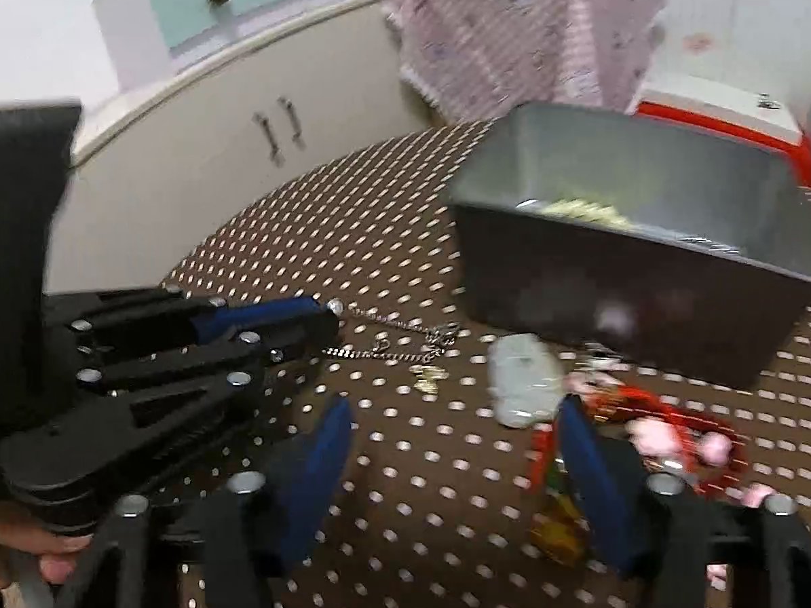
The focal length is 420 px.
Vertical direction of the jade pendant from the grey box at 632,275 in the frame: down
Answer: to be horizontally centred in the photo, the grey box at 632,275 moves left.
